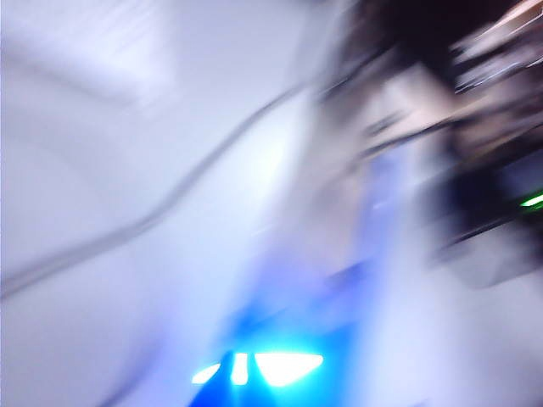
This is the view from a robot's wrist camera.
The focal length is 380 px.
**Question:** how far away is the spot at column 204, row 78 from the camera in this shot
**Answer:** 25.5cm

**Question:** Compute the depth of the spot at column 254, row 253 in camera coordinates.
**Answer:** 24.5cm

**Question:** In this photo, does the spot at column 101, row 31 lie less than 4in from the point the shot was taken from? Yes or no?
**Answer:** No

